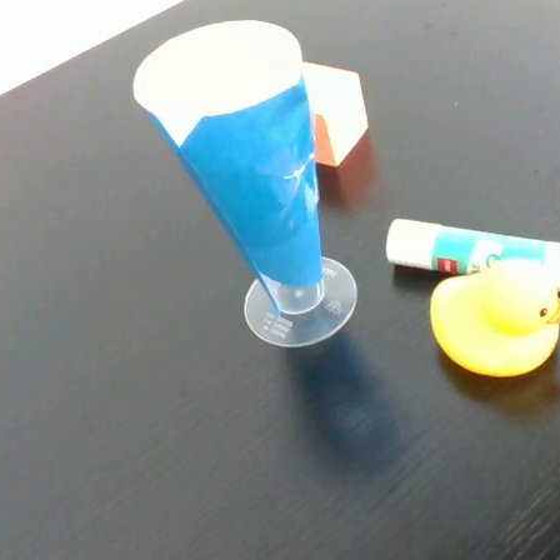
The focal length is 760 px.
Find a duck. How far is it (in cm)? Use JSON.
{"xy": [498, 316], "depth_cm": 28.8}
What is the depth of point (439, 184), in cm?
39.0
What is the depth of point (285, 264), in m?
0.305
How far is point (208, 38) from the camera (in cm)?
26.6
